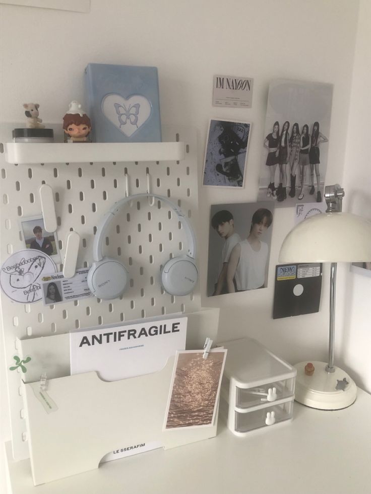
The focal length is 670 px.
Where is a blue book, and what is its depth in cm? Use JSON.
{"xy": [123, 103], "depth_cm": 110.7}
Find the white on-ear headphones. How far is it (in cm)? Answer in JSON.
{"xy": [117, 273], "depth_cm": 114.1}
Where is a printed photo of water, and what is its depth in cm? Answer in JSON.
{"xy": [195, 389], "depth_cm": 120.2}
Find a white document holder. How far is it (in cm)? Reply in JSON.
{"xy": [100, 420], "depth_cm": 114.2}
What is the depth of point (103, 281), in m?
1.133
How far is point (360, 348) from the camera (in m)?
1.444
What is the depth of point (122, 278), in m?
1.145
